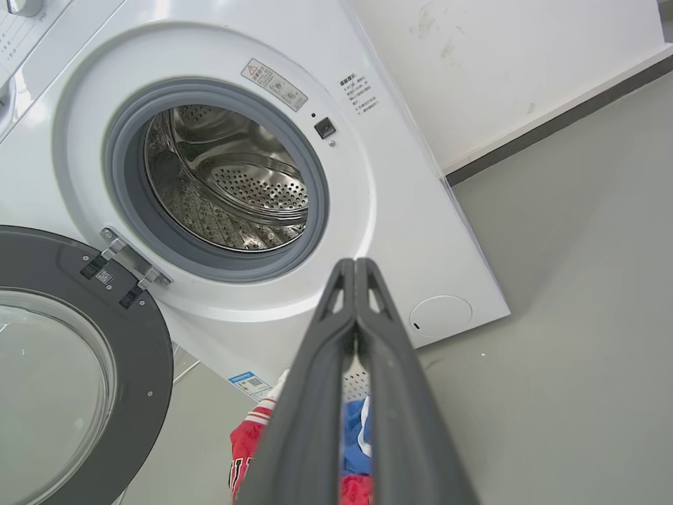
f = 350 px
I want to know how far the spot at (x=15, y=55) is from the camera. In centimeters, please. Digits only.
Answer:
42.8
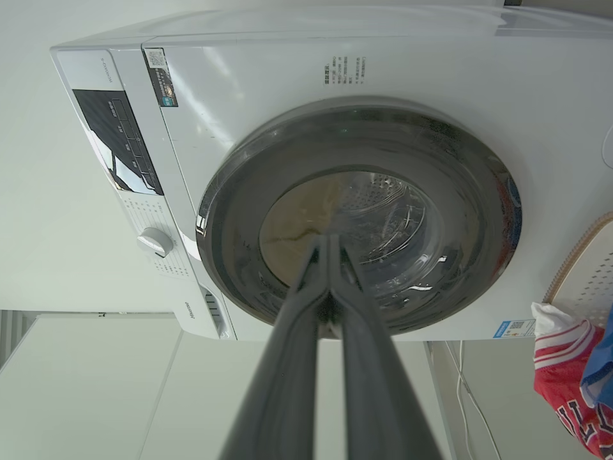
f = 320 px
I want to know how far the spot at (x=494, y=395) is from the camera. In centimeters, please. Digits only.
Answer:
97.5
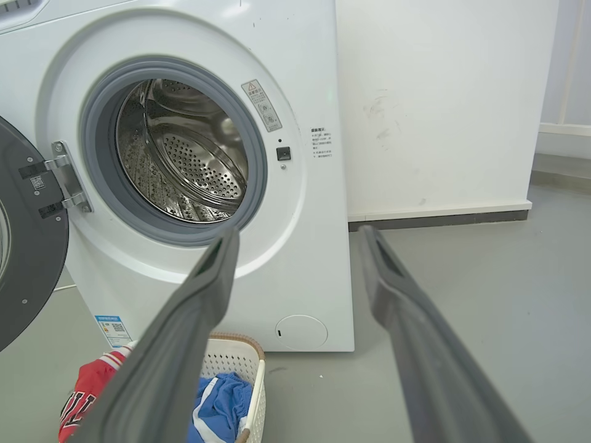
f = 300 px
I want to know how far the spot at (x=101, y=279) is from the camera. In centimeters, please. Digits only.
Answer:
65.6
